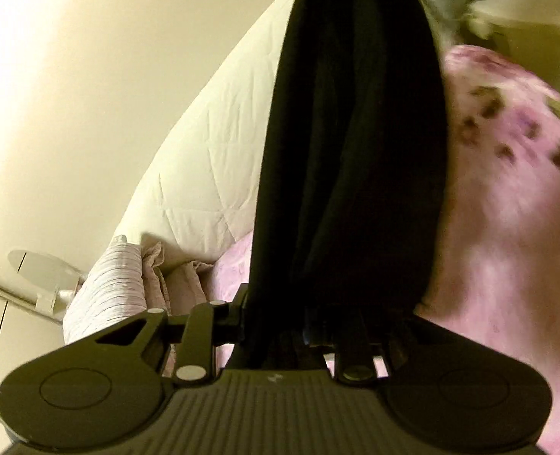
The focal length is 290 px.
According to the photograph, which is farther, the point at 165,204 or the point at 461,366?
the point at 165,204

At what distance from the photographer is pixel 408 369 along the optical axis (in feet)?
0.20

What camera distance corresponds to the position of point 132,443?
0.04 m

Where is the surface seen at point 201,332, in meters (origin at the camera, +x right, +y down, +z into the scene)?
(-0.025, 0.033, 0.084)

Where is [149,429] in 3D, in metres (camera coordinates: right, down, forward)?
(-0.026, 0.040, 0.041)

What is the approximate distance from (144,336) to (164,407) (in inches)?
1.28

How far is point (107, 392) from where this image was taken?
0.05m

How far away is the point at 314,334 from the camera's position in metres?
0.10

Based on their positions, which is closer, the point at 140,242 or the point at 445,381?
the point at 445,381

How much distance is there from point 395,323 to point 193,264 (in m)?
0.68

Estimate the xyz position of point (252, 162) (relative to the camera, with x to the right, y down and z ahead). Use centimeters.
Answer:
(-5.6, -13.3, 57.3)

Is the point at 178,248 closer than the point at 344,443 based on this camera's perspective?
No

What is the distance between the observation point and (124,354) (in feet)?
0.21

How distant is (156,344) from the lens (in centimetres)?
7.8

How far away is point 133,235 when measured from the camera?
645mm

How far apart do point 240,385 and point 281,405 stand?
1.1cm

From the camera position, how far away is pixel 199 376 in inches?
2.39

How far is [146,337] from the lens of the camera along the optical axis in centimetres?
7.5

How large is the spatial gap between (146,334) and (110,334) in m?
0.01

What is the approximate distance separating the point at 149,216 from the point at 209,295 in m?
0.24
